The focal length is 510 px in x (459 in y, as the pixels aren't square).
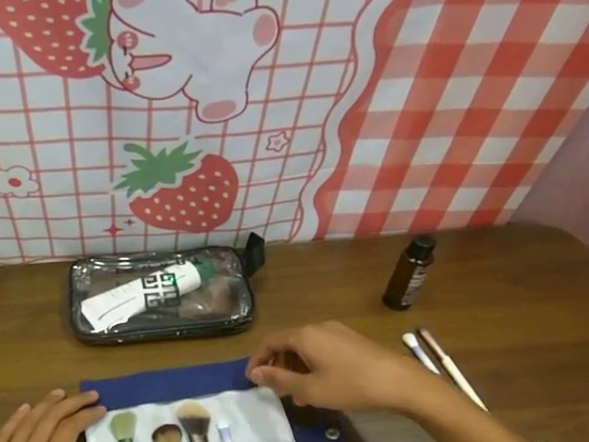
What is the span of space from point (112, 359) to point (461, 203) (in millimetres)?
507

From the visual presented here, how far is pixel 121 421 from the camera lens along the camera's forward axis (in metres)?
0.439

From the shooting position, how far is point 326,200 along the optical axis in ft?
2.301

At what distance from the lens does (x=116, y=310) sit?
0.529 meters

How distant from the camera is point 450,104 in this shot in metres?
0.658

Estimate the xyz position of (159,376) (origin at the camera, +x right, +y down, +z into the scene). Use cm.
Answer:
(-13.2, 17.4, 49.4)

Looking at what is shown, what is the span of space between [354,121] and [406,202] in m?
0.169

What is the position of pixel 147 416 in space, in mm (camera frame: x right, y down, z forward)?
(-132, 202, 449)

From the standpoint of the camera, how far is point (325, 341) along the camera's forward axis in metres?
0.424

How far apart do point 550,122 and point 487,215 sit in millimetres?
147

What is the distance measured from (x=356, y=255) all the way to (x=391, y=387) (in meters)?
0.339

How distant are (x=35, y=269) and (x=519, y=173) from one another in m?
0.629

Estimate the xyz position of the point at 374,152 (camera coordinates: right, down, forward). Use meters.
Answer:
(0.087, -0.088, 0.670)

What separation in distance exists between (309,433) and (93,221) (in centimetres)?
34.8

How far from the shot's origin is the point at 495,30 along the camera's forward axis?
61.2 cm

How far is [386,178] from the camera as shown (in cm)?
70.3

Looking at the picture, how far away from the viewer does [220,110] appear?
1.735 feet

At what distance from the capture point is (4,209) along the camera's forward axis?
0.531 meters
